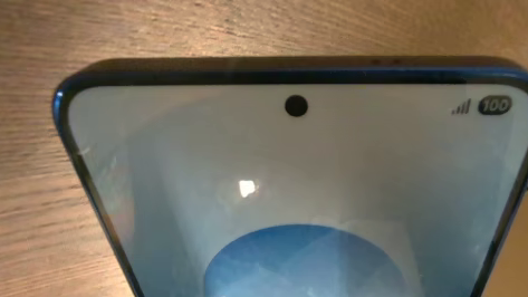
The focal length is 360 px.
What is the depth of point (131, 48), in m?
0.104
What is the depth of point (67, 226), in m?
0.136
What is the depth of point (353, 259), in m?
0.072
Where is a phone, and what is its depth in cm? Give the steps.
Pixel: (304, 183)
Endpoints: (105, 230), (507, 230)
Span in the image = 507 - 105 = 402 px
True span ≈ 7.7 cm
Depth = focal length · true span / span in the image = 360 · 7.7 / 402 = 6.9 cm
